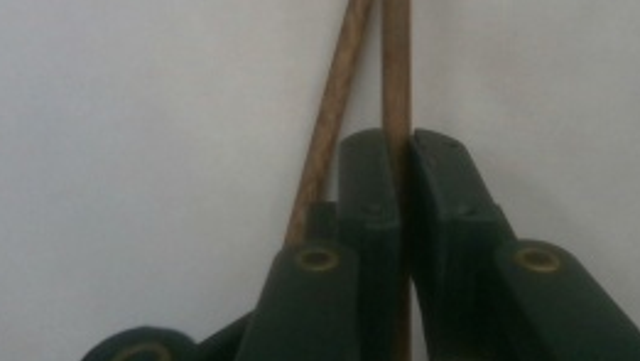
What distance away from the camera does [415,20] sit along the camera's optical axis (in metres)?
0.13

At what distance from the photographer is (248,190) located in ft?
0.41

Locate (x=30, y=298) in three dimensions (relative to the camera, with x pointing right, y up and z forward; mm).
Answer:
(-64, -26, 124)

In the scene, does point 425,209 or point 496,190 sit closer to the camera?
point 425,209

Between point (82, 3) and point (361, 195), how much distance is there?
3.92 inches

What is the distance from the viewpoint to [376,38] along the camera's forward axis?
0.417 feet

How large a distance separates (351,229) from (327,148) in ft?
0.17

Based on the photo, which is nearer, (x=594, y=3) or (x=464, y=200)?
(x=464, y=200)

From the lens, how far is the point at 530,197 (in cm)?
11.7

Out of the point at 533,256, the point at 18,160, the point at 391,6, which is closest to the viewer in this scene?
the point at 533,256

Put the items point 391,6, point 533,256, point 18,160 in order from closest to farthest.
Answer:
point 533,256 → point 391,6 → point 18,160

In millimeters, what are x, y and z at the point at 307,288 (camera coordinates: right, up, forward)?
(-1, -12, 63)

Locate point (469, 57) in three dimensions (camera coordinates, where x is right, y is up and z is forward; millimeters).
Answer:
(36, 29, 124)

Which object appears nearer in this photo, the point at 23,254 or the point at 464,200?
the point at 464,200

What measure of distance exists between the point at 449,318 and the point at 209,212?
0.07 metres

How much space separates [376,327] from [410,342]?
0.076 ft

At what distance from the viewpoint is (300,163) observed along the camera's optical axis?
12.4 cm

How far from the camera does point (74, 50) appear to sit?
13.4cm

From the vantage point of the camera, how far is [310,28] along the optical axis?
0.13 m

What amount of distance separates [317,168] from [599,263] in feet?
0.21

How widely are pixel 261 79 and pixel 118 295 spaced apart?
0.191 ft

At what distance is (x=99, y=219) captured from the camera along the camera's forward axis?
0.13 meters

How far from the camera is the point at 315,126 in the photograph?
0.12 metres
